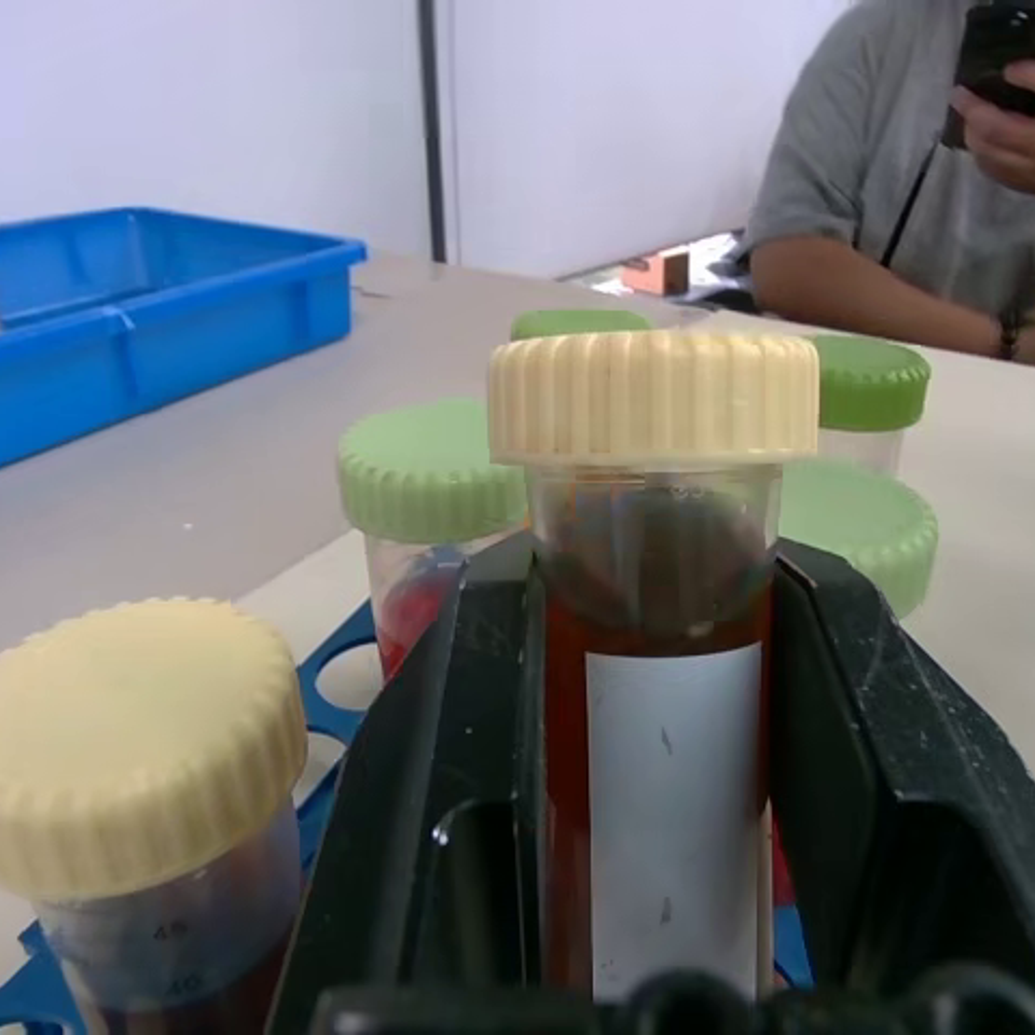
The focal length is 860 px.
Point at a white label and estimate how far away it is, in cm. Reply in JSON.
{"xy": [669, 721], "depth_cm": 7.6}
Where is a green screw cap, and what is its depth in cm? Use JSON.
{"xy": [419, 479], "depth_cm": 13.8}
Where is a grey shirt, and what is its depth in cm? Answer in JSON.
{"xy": [870, 98], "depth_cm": 83.6}
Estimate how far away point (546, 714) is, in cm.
8.1
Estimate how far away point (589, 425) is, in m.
0.07
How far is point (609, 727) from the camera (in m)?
0.08
